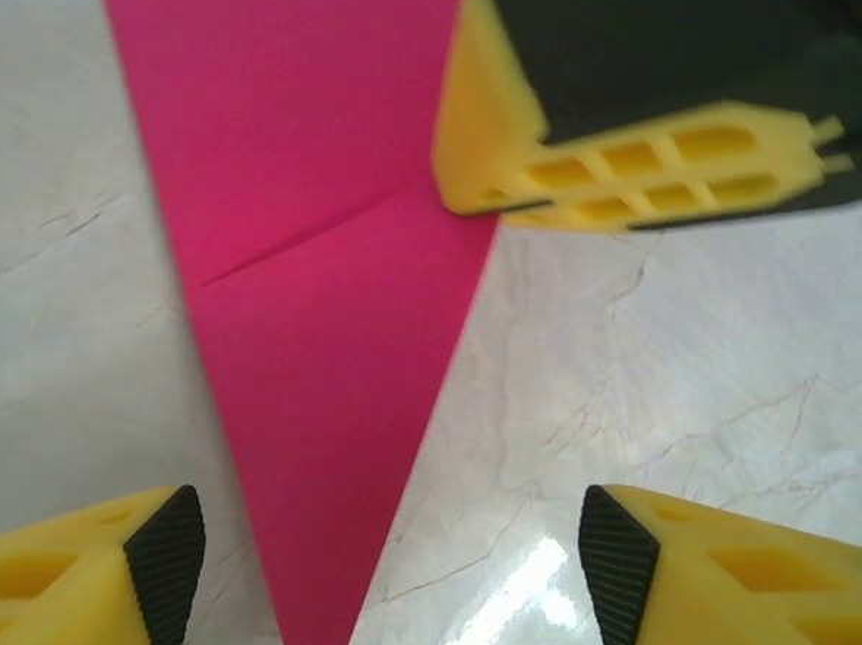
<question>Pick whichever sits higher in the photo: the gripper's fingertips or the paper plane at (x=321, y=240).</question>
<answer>the paper plane at (x=321, y=240)</answer>
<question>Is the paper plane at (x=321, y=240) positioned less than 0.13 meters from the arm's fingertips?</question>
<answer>yes</answer>
